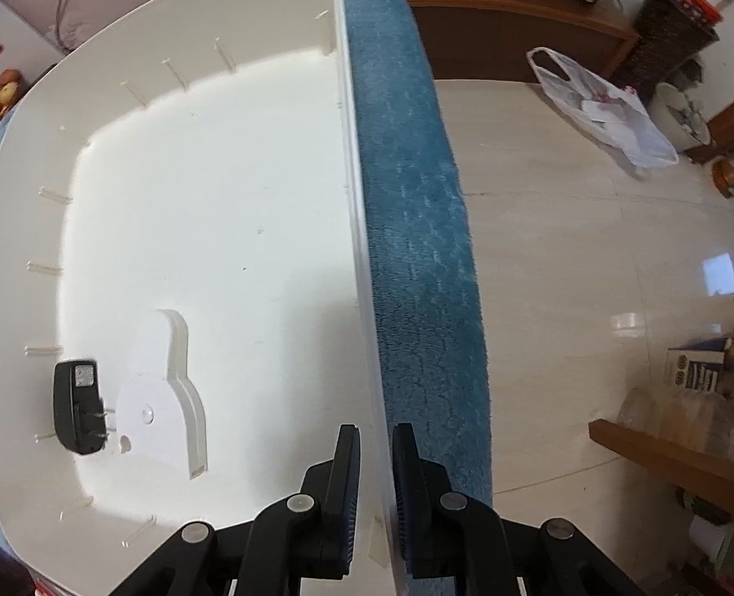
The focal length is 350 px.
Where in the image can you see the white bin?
(354, 263)

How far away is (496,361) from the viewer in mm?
792

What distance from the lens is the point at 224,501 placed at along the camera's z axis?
15.1 cm

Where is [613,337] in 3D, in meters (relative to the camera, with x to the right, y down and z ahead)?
(0.681, 0.085, 0.780)

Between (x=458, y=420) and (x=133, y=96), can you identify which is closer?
(x=458, y=420)

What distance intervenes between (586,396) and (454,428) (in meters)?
0.84

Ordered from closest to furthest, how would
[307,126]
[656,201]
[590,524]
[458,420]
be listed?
1. [458,420]
2. [307,126]
3. [590,524]
4. [656,201]

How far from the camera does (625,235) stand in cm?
82.1

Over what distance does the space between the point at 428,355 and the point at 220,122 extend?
0.19m

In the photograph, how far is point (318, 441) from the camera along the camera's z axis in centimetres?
15.3

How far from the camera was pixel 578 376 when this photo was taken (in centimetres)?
77.0

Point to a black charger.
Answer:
(78, 407)

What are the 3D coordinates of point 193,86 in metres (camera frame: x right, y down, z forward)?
(-0.123, -0.157, 0.193)

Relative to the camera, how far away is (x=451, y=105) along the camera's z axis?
904mm

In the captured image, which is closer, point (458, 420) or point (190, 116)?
point (458, 420)

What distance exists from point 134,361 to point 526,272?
33.83 inches

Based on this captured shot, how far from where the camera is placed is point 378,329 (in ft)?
0.52

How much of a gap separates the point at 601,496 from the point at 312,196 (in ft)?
3.53

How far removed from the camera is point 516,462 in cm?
74.8
